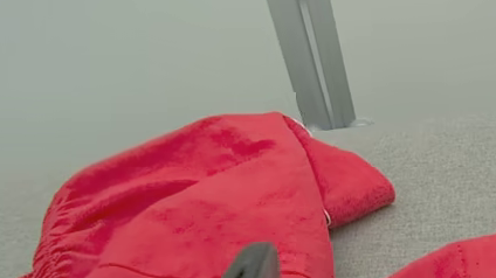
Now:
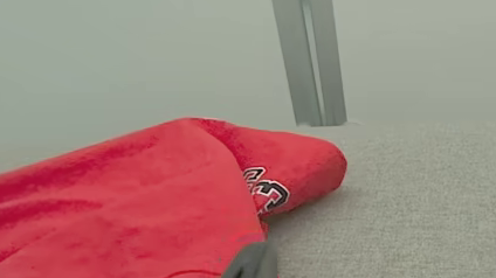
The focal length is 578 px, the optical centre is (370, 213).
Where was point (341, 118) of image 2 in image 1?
[349, 118]
